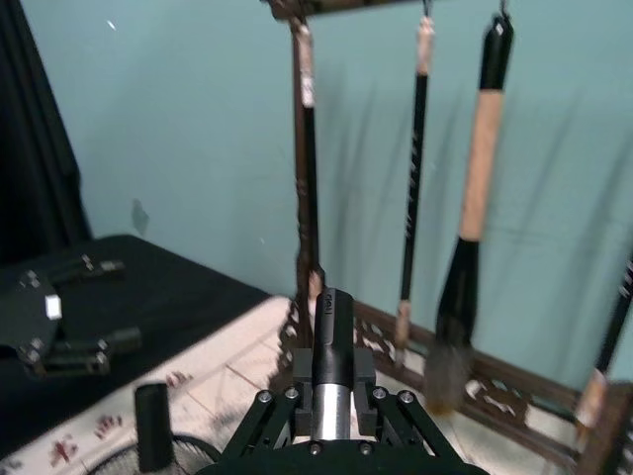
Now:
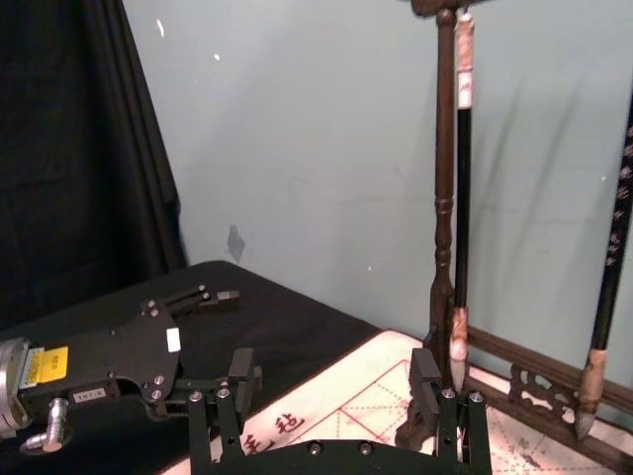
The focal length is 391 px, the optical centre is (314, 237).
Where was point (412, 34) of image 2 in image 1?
hidden
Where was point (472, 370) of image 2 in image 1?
hidden
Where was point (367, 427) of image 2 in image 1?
[248, 379]
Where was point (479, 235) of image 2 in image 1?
[347, 211]
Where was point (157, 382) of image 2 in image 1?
[36, 346]
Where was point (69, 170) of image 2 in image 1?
out of view
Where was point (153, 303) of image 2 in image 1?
[34, 273]
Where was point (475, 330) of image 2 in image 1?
[330, 291]
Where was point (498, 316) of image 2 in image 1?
[364, 280]
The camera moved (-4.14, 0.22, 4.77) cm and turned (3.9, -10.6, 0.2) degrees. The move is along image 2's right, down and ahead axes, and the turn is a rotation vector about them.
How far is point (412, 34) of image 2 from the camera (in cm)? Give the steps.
Same point in image 1: hidden, so can't triangulate
Depth by eye ~ 36.5 cm
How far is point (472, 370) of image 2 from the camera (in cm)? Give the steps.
Same point in image 1: hidden, so can't triangulate
Depth by eye ~ 39.7 cm
